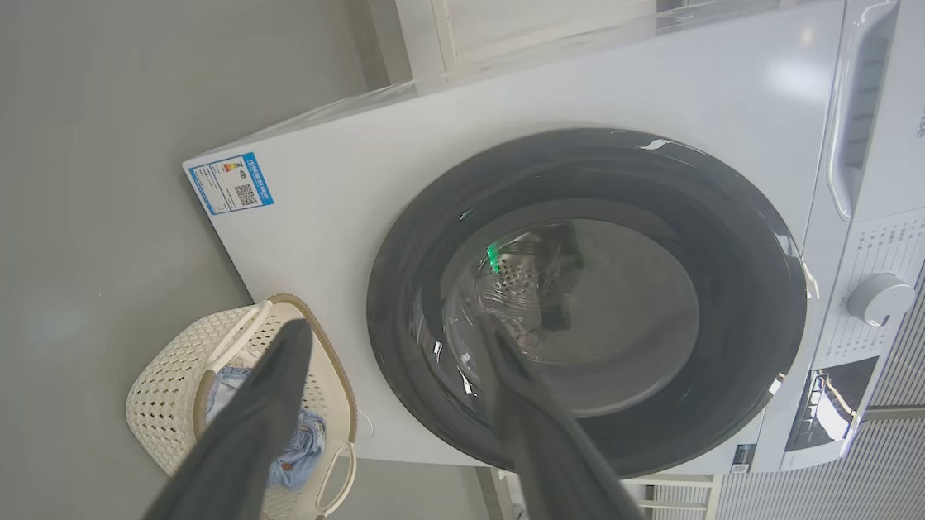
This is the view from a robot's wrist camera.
Is it true that the basket at x=225, y=339 is anywhere but the left half of the image?
no
Would the basket at x=225, y=339 get closer to the centre if the camera's view shifted left?
yes
